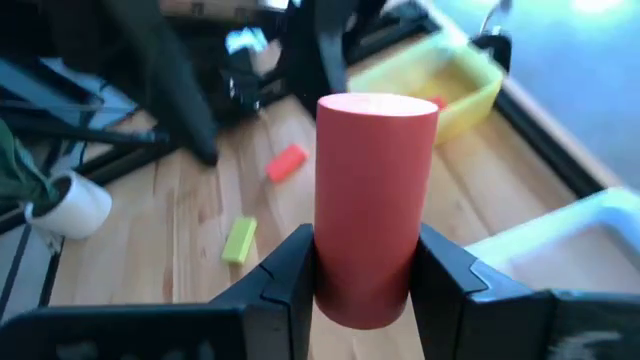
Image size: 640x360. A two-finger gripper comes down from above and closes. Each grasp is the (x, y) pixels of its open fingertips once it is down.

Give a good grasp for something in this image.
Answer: [[266, 184], [310, 149]]

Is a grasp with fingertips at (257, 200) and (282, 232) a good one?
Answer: No

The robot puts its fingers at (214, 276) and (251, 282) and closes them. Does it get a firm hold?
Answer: No

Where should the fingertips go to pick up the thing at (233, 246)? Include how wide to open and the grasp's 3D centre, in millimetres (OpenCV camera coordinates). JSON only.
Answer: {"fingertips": [[222, 244], [263, 237]], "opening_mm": 63, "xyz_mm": [-113, 82, 446]}

